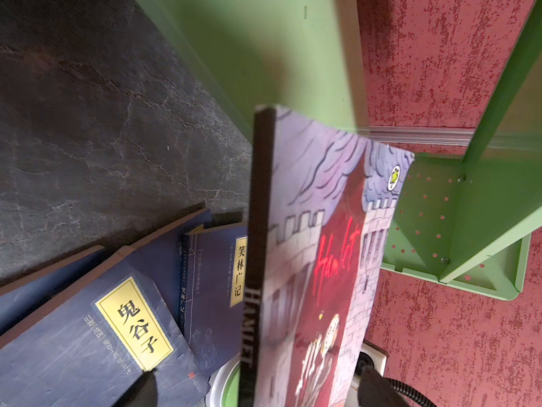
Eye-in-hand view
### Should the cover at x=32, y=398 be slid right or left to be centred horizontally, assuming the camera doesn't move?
Right

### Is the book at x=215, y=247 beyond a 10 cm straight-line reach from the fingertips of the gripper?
Yes

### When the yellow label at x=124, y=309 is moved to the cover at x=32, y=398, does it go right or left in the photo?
Left

